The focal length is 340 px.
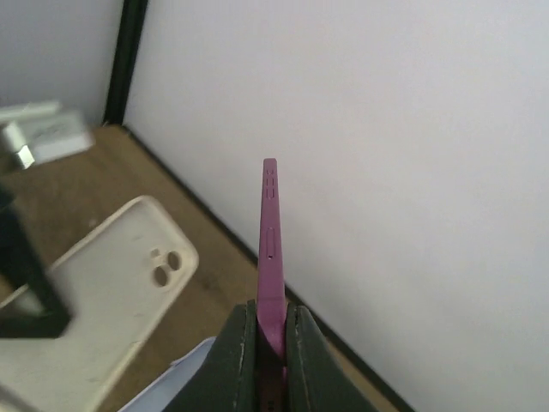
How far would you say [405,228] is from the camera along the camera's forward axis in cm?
41.6

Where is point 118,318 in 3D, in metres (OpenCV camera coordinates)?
(-0.104, 0.075, 0.224)

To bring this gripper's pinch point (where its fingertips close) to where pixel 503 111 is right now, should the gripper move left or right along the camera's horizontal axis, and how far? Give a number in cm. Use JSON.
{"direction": "right", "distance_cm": 22.5}

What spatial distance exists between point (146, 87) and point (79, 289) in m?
0.51

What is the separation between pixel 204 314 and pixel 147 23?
1.642ft

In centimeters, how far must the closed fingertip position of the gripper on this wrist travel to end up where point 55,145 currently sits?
16.6

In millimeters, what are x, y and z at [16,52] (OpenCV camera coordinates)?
(-390, -233, 505)

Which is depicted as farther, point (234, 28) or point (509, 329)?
point (234, 28)

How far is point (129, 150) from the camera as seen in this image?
60.9 centimetres

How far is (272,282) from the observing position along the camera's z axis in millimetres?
96

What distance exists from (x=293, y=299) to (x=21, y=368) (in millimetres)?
393

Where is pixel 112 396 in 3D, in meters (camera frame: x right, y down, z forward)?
(-0.154, 0.184, 0.320)

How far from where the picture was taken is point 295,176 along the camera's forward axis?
1.603 feet

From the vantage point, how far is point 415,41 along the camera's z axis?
0.35m

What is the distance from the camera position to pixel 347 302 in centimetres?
49.8

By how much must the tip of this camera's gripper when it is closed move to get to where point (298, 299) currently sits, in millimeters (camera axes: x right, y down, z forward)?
(41, 116, 447)

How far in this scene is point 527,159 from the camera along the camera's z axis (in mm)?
326

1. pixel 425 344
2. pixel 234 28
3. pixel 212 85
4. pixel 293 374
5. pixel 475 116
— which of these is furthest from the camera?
pixel 212 85

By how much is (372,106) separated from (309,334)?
0.37m

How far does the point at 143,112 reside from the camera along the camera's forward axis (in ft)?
2.15

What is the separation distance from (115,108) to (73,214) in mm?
309

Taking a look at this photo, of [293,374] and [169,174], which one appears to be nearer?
[293,374]

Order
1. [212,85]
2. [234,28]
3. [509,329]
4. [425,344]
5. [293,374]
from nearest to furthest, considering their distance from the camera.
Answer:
[293,374] < [509,329] < [425,344] < [234,28] < [212,85]

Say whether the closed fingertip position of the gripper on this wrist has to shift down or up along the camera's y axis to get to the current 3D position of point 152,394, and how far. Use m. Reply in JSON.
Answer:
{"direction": "down", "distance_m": 0.154}

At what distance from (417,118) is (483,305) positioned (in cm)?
23.0

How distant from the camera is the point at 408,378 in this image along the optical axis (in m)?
0.47

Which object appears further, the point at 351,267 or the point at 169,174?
the point at 169,174
